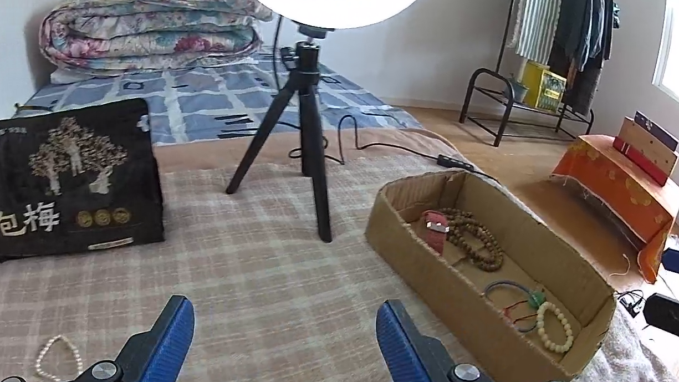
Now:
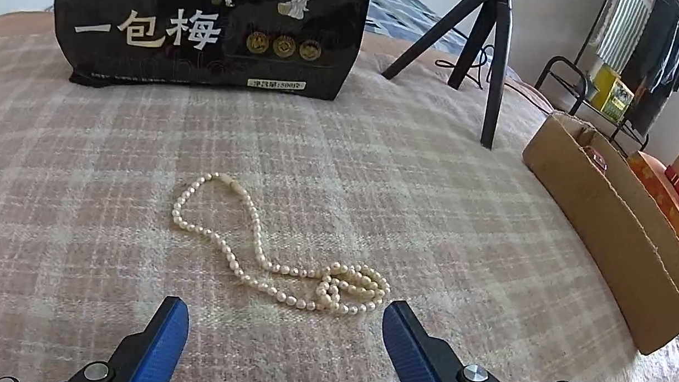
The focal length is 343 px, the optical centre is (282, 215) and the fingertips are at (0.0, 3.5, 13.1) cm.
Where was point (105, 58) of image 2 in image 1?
out of view
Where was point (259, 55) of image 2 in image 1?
[88, 228]
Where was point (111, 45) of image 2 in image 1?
out of view
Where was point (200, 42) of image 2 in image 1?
[48, 225]
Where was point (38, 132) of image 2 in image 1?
out of view
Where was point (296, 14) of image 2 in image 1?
[102, 190]
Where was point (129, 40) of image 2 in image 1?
[4, 232]
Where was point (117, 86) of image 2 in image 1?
[10, 261]
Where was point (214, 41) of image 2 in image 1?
[57, 223]
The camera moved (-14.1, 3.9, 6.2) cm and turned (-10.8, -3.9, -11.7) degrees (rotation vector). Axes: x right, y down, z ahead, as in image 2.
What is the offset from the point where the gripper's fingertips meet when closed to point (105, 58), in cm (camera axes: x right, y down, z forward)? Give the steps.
Same point in image 1: out of view, so can't triangulate
Depth by eye ≈ 21.5 cm
Right of the camera ≈ -13.4 cm
Down from the camera ≈ -11.9 cm
Offset = (right, down, depth) - fingertips = (-13.4, -11.9, 21.5) - (0.0, 3.5, 13.1) = (-13.4, -15.4, 8.4) cm
Would closing now pinch that exact spot? no
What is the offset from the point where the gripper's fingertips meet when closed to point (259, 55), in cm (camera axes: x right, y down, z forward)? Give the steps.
Same point in image 1: (88, 228)
Lens distortion: too large to triangulate
Depth by eye ≈ 23.5 cm
Right of the camera ≈ -1.7 cm
Down from the camera ≈ -11.9 cm
Offset = (right, down, depth) - fingertips = (-1.7, -11.9, 23.5) - (0.0, 3.5, 13.1) = (-1.7, -15.4, 10.4) cm
Would closing now pinch that exact spot? no
